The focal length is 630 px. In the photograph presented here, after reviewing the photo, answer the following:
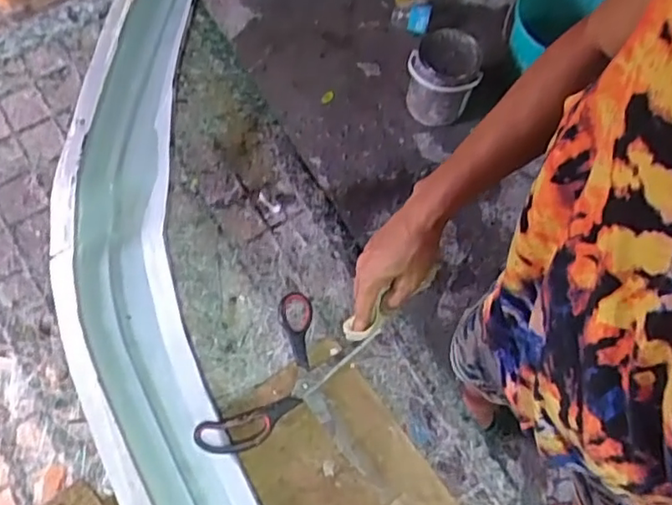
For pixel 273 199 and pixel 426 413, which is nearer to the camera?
pixel 426 413

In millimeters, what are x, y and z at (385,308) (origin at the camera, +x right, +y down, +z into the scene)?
(52, 58, 657)

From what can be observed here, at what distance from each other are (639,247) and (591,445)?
215 millimetres

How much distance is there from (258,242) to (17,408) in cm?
32.8

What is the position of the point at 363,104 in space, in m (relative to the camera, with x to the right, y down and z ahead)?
(0.078, -0.429, 1.808)

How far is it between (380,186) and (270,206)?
924 millimetres

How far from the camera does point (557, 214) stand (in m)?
0.473

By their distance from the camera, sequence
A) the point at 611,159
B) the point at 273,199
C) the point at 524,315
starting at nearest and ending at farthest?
the point at 611,159 → the point at 524,315 → the point at 273,199

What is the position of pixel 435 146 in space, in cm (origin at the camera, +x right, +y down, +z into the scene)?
(27.8, -29.5, 174.4)

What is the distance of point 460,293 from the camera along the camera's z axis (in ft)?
5.108

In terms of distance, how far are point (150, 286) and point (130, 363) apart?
0.092m

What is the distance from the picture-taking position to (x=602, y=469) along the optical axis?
511 millimetres

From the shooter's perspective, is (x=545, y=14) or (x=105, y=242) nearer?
(x=105, y=242)

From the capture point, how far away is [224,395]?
71.1 cm

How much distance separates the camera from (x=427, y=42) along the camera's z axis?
1.614 metres

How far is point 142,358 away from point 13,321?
15.8 cm

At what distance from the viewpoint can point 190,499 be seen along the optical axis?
0.656 metres

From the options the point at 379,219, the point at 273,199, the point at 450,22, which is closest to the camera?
the point at 273,199

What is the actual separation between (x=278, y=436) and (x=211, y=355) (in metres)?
0.123

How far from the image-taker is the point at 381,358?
0.736 metres

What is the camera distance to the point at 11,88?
800 mm

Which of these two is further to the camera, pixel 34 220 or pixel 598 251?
pixel 34 220

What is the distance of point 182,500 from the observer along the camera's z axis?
65.2 cm
